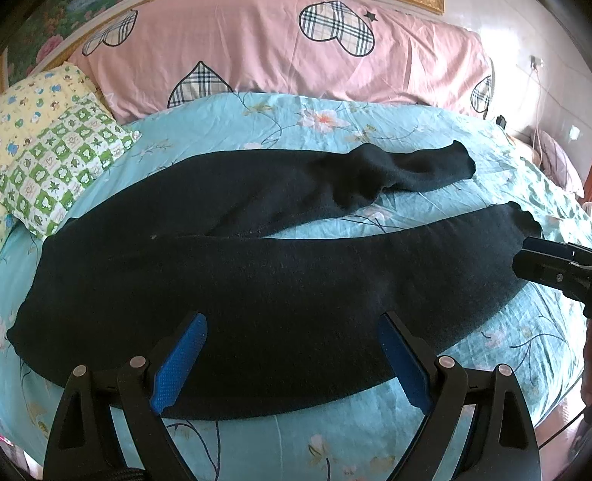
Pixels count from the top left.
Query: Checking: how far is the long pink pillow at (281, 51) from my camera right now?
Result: 0.414m
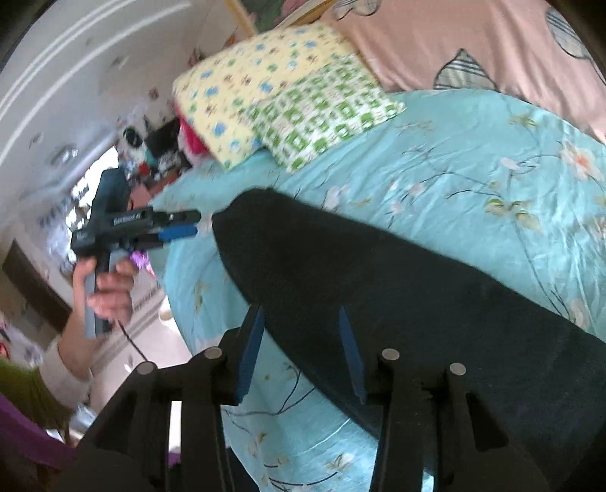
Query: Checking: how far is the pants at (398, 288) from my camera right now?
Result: 0.179m
